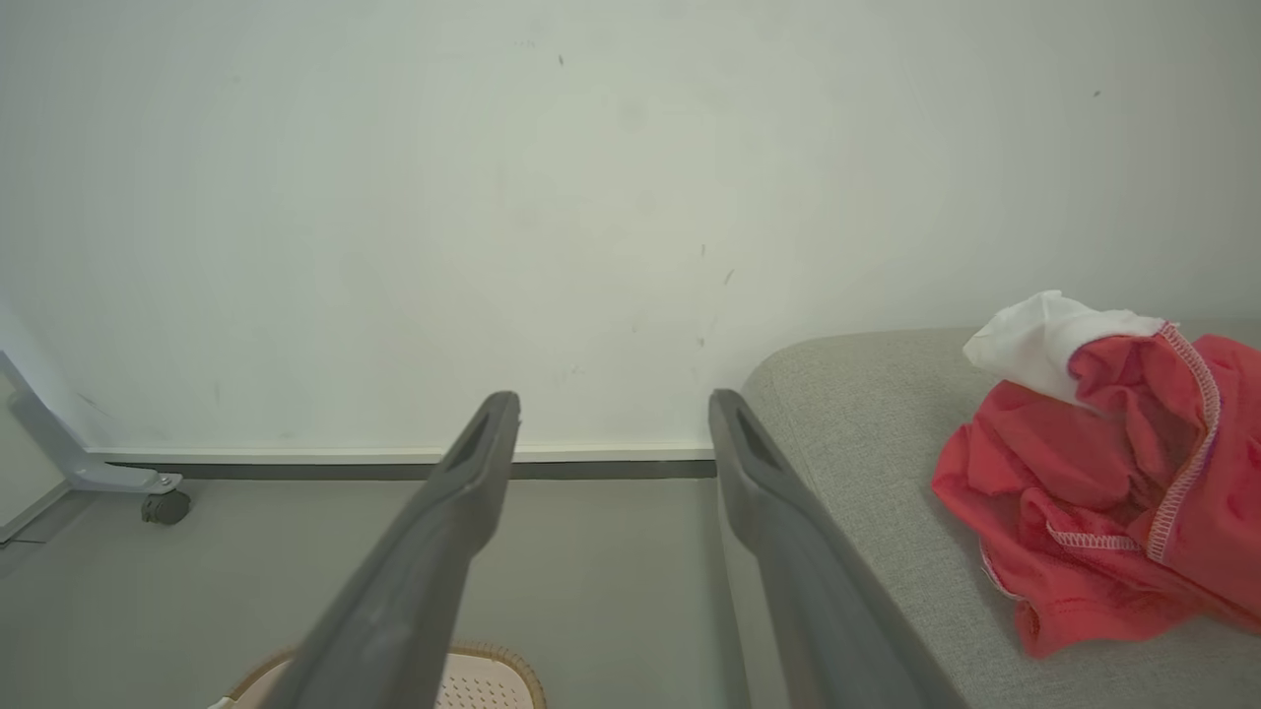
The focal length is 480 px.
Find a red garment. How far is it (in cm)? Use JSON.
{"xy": [1113, 474], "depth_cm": 20.6}
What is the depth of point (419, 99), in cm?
51.6
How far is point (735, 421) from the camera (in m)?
0.101
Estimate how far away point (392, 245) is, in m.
0.609
